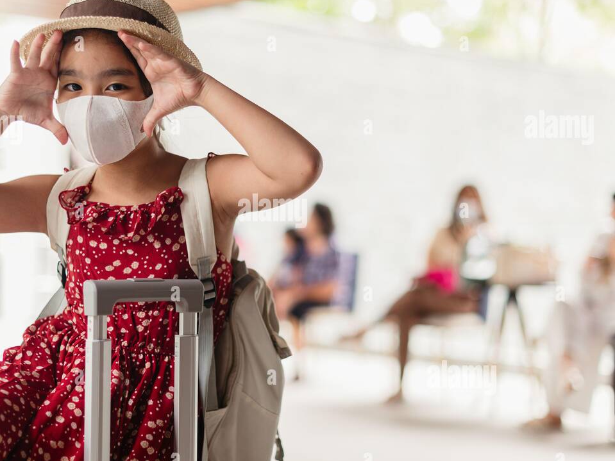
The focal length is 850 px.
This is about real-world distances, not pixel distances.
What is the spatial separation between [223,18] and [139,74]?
4.90 meters

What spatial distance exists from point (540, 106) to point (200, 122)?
3.30 meters

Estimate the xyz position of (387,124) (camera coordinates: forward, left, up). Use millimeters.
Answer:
(7068, -652, 870)

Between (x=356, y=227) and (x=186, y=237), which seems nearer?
(x=186, y=237)

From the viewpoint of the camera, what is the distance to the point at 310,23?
686cm

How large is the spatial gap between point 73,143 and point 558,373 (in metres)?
3.66

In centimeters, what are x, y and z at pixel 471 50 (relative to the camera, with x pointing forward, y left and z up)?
(755, -143, 157)

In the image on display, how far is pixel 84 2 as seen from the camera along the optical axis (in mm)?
1679

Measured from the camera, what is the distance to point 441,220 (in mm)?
7253

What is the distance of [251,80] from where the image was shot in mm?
6613

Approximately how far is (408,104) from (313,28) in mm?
1002

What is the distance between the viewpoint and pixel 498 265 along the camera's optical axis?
5.31 metres

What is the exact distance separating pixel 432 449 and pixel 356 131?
11.2 ft

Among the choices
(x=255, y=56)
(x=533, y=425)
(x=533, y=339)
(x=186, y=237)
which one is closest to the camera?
(x=186, y=237)

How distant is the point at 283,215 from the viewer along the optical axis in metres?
6.50

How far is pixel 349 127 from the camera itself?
6.99 meters

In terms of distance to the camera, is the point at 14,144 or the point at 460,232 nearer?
the point at 460,232

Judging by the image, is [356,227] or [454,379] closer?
[454,379]

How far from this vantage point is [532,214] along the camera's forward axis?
24.7ft

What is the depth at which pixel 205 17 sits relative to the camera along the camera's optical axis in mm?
6311

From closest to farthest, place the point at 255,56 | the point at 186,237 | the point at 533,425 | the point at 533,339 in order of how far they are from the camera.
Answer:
the point at 186,237 < the point at 533,425 < the point at 533,339 < the point at 255,56

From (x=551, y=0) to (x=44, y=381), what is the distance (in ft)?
36.8

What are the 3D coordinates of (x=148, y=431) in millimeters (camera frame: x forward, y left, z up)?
(1537, 289, -366)
